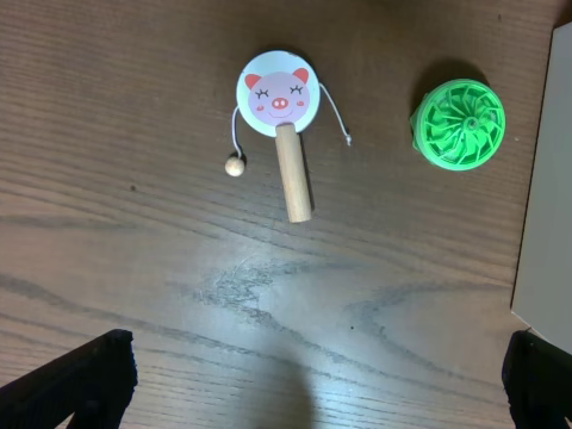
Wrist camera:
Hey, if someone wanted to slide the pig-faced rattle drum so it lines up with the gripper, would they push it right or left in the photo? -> right
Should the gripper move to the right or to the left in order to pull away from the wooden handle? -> right
